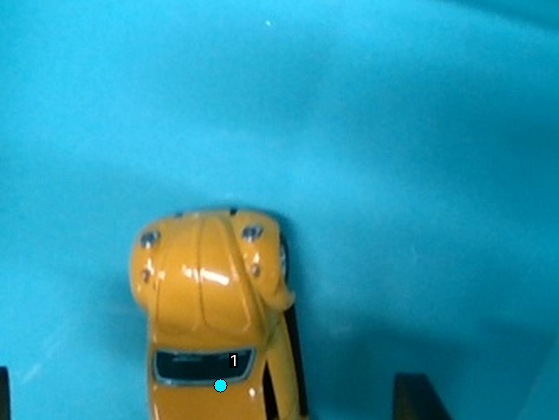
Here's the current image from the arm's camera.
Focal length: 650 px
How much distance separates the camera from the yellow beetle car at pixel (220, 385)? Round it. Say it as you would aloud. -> Seven inches.
